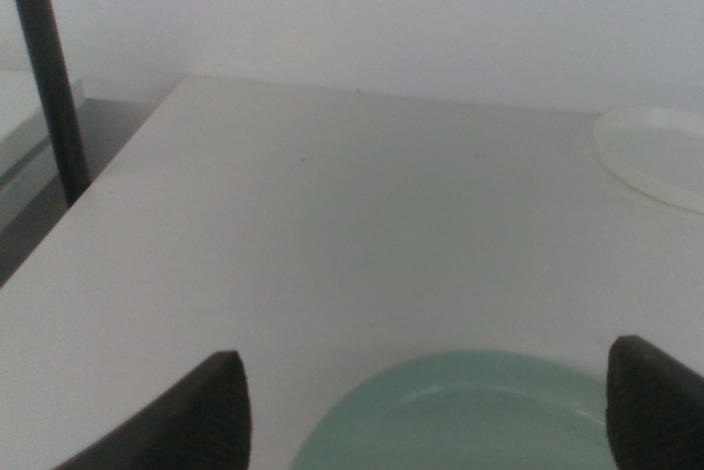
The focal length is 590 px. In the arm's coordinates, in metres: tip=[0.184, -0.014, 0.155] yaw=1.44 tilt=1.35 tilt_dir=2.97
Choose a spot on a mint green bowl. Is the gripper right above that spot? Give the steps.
Mint green bowl: pixel (481, 410)
Spot straight below the gripper: below the image
Error right in the image ≈ 0.051 m
Error up in the image ≈ 0.115 m
Image right, in the arm's axes = (cos(yaw), sin(yaw)) = (cos(1.44), sin(1.44)) = (0.130, 0.991)
Image up, in the arm's axes = (-sin(yaw), cos(yaw)) = (-0.991, 0.130)
Move = error right × image right + error up × image up = 0.051 × (0.130, 0.991) + 0.115 × (-0.991, 0.130) = (-0.107, 0.065) m
Target = tip + move = (0.184, -0.014) + (-0.107, 0.065) = (0.077, 0.051) m
Length of the move = √((-0.107)² + 0.065²) = 0.125 m
Lined up (within 0.02 m)? 0.125 ≥ 0.02, so no
